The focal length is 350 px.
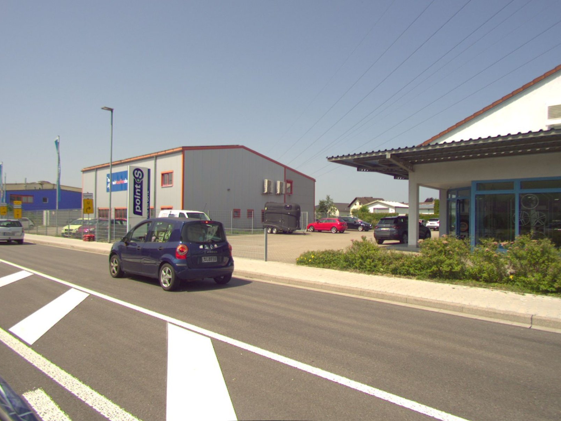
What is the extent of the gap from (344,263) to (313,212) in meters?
35.1

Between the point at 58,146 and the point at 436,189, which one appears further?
the point at 58,146

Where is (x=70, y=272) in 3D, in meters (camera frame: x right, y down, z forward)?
(-5.89, 1.68, 9.70)

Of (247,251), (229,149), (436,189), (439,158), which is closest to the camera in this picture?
(247,251)

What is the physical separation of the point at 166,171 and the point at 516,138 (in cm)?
2785

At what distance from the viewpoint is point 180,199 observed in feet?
99.5

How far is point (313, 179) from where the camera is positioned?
45.1 m

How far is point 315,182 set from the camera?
45434 millimetres

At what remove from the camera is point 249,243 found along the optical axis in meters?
7.51

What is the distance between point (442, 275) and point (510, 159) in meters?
6.61

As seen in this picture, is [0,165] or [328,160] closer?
[328,160]

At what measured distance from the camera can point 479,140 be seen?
1312 centimetres

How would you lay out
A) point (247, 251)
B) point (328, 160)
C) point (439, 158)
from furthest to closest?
point (328, 160)
point (439, 158)
point (247, 251)

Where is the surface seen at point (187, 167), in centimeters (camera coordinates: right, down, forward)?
(-821, -371, 3058)

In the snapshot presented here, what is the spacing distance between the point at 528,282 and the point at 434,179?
7.21 m

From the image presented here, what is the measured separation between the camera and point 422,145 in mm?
12099

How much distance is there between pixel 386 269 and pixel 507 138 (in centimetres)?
542

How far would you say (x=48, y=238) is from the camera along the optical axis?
2620cm

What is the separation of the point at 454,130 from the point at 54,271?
14.5 meters

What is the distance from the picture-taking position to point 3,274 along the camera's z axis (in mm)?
9268

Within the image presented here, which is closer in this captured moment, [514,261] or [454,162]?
[514,261]

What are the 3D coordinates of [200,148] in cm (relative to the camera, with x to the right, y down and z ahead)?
(-731, -551, 3164)

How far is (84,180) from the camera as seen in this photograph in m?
44.3
